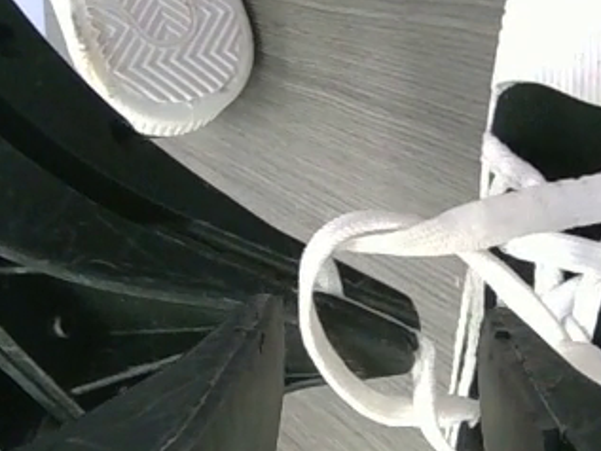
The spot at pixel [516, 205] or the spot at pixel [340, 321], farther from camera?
The spot at pixel [340, 321]
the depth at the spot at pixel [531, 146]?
About 200 millimeters
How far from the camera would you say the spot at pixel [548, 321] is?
About 190 millimeters
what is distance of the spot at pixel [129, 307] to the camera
About 189 millimeters
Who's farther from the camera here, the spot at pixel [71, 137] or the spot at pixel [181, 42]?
The spot at pixel [181, 42]
